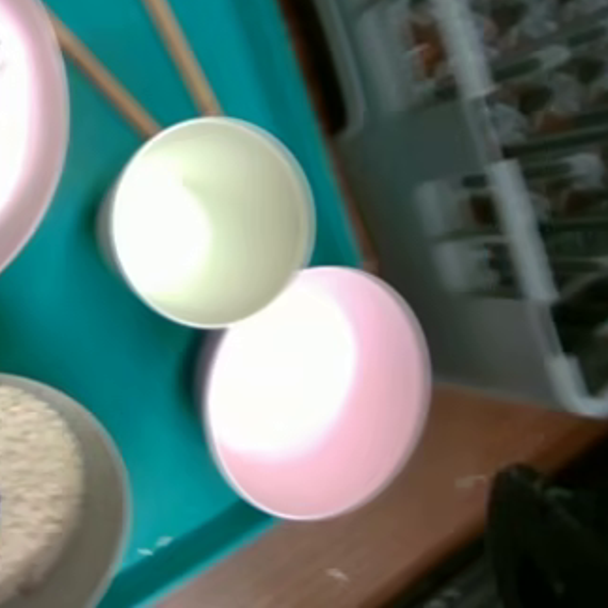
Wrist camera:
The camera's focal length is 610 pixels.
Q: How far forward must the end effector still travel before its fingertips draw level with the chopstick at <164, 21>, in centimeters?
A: 24.7 cm
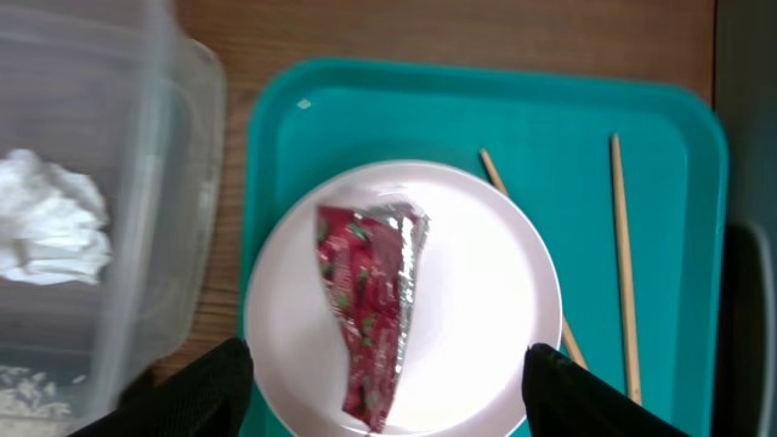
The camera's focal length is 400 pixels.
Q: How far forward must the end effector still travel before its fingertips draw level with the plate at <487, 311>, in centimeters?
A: 13.0 cm
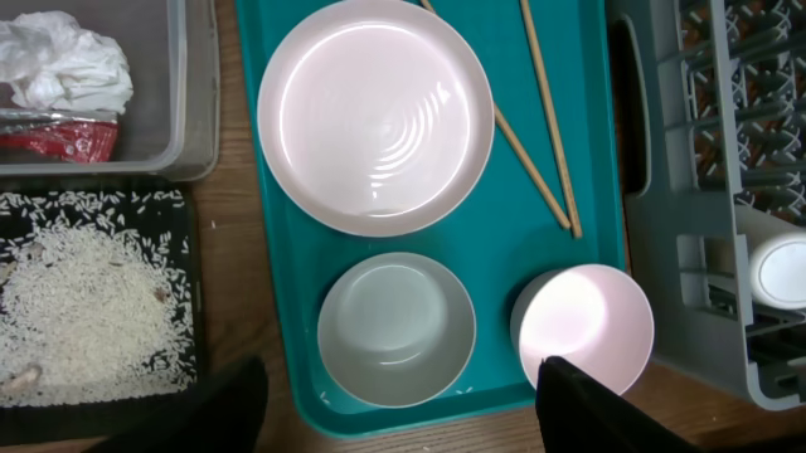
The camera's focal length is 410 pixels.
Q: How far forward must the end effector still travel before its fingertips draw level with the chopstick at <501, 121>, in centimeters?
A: 28.6 cm
